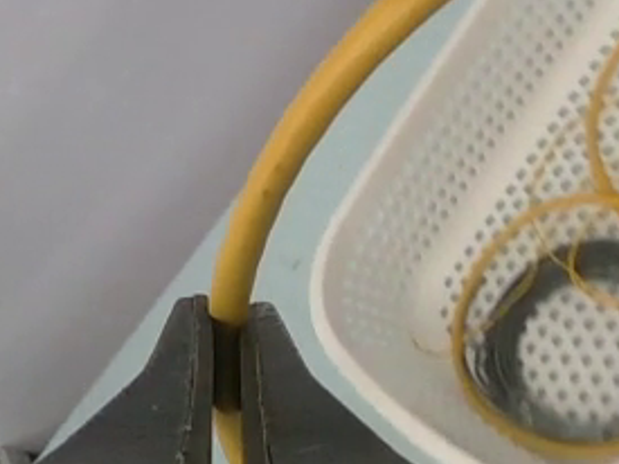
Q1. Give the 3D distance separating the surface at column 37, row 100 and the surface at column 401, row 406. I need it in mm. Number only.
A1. 375

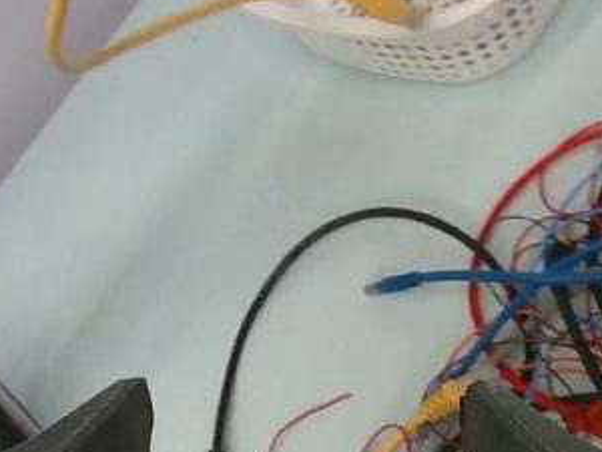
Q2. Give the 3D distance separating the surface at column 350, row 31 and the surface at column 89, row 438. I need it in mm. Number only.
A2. 403

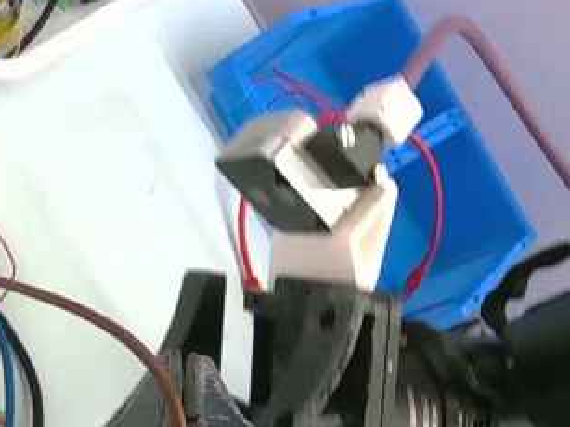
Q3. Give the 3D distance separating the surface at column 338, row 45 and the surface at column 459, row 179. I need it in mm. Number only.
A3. 197

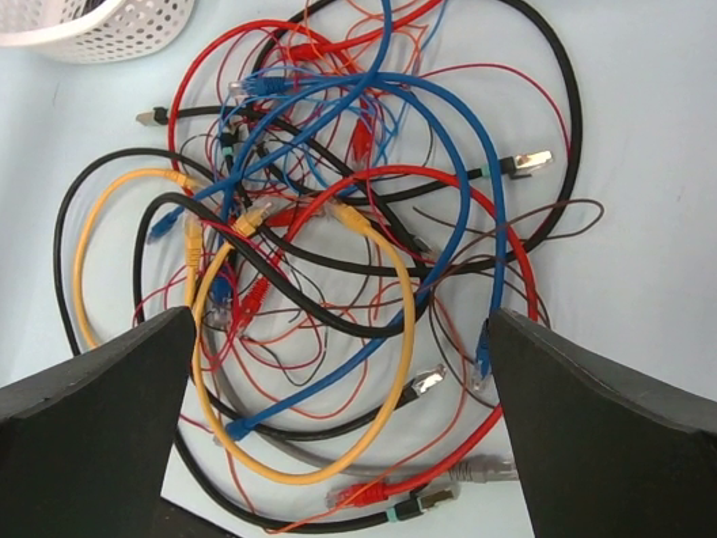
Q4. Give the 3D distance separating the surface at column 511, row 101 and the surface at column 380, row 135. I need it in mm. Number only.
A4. 91

